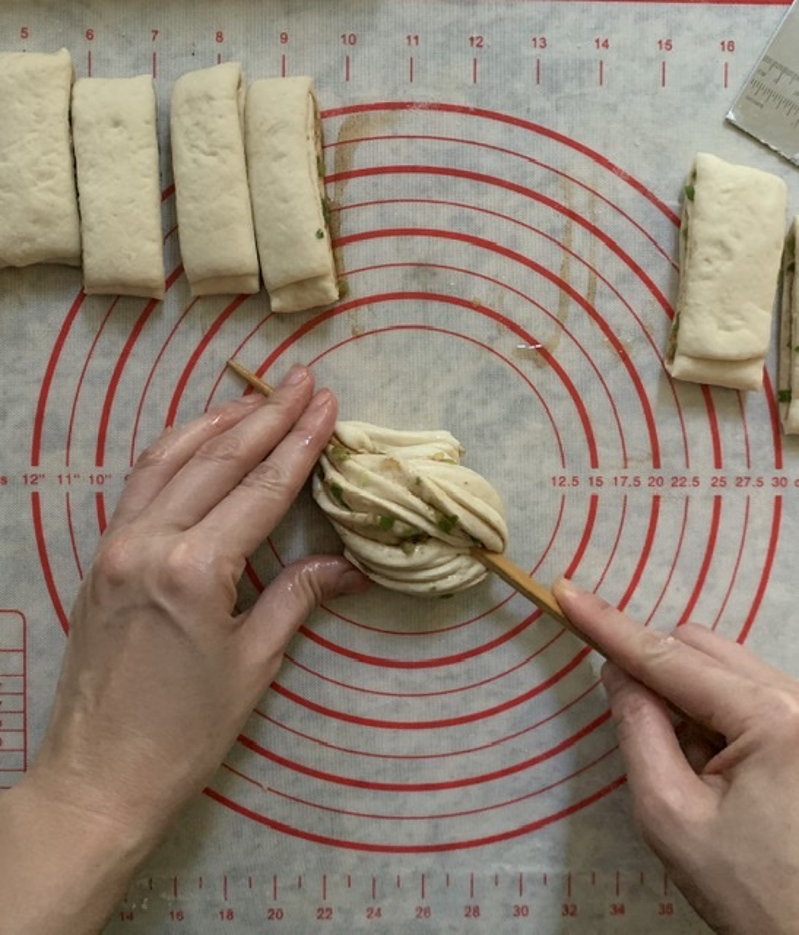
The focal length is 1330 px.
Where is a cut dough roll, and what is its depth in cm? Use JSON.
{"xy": [728, 273], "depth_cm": 51.7}
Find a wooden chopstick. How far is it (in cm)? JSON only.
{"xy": [513, 577], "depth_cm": 51.6}
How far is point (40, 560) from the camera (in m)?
0.538
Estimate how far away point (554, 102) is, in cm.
53.5
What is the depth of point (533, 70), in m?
0.535
